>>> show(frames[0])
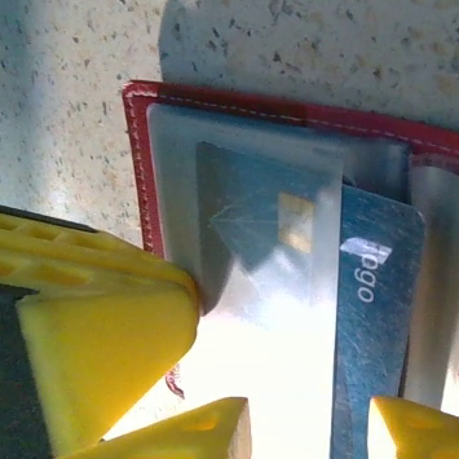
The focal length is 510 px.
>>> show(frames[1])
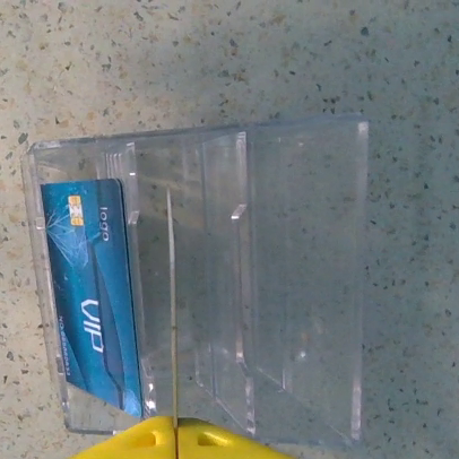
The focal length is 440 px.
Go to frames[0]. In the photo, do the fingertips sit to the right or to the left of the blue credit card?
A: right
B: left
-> B
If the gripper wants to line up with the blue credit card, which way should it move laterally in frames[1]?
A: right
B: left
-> B
